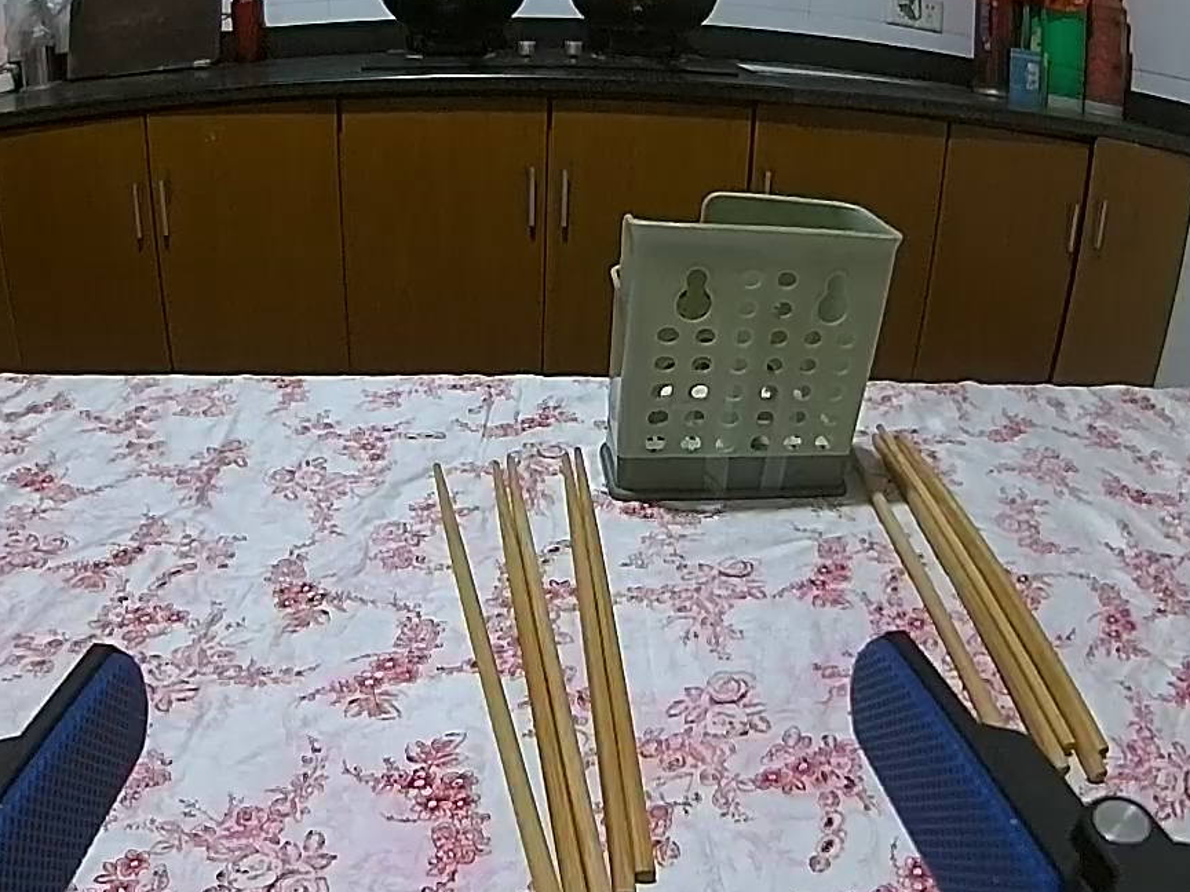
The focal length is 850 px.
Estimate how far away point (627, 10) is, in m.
1.568
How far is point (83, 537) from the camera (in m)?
0.380
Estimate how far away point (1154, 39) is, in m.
1.537
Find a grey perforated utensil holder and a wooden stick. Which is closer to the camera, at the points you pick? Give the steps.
Grey perforated utensil holder: at (744, 320), depth ~ 38.3 cm
Wooden stick: at (475, 617), depth ~ 34.0 cm
Depths: 34.0 < 38.3
Answer: wooden stick
